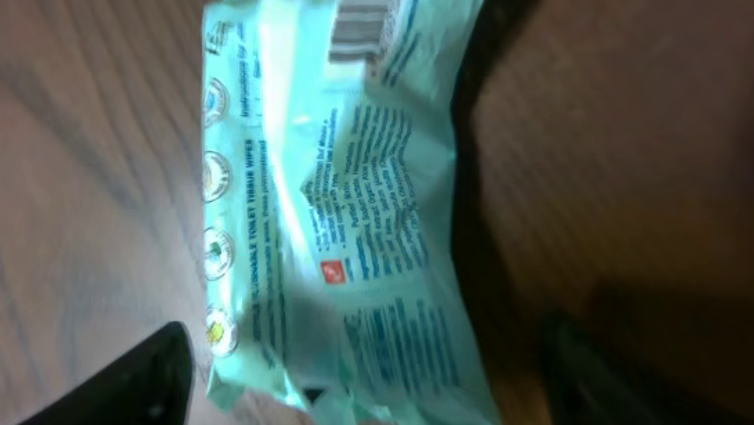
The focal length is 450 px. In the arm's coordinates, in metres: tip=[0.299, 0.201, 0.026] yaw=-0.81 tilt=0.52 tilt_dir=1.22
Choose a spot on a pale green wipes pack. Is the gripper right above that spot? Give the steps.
Pale green wipes pack: at (339, 332)
Where the gripper would land: (351, 355)
Error right in the image ≈ -0.002 m
Error up in the image ≈ 0.006 m
Image right, in the arm's axes = (cos(yaw), sin(yaw)) = (cos(-0.81), sin(-0.81)) = (0.689, -0.724)
Image up, in the arm's axes = (-sin(yaw), cos(yaw)) = (0.724, 0.689)
Move = error right * image right + error up * image up = -0.002 * (0.689, -0.724) + 0.006 * (0.724, 0.689) = (0.003, 0.006) m
Target = tip + move = (0.299, 0.201) + (0.003, 0.006) = (0.302, 0.207) m
Length of the move = sqrt(0.003^2 + 0.006^2) = 0.007 m
Lined up (within 0.02 m)? 0.007 < 0.02, so yes
